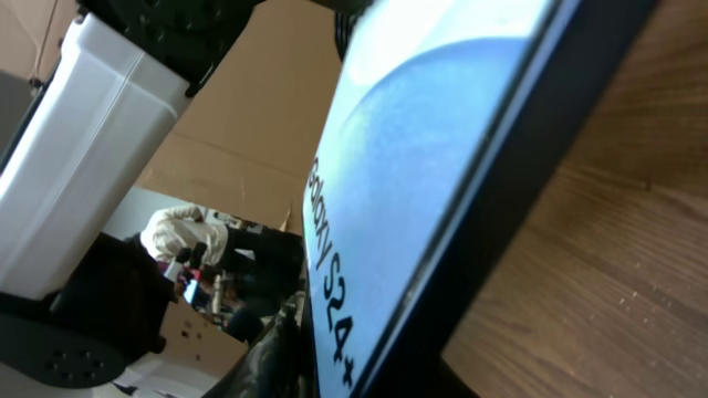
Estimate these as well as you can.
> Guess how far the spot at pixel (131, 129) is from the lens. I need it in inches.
approximately 8.6 inches
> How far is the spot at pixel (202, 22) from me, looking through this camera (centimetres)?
approximately 19.0 centimetres
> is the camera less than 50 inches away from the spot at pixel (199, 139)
yep
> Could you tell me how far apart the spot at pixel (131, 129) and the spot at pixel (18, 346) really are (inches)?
approximately 8.2 inches
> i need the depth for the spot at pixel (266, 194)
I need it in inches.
approximately 36.4 inches
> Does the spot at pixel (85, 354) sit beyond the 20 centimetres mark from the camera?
yep
